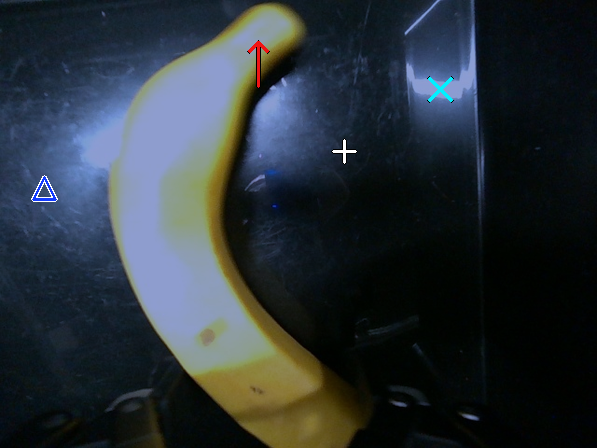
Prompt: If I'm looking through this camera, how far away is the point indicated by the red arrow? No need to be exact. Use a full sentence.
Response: The camera sees the point indicated by the red arrow at a depth of 0.12 m.

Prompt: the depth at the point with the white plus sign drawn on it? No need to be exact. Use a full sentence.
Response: Looking through the camera, the point with the white plus sign drawn on it is about 0.15 m away.

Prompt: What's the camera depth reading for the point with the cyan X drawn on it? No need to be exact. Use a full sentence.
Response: The point with the cyan X drawn on it is at a depth of 0.14 m.

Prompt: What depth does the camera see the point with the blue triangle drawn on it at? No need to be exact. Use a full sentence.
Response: From the viewpoint of this photo, the point with the blue triangle drawn on it is 0.15 m away.

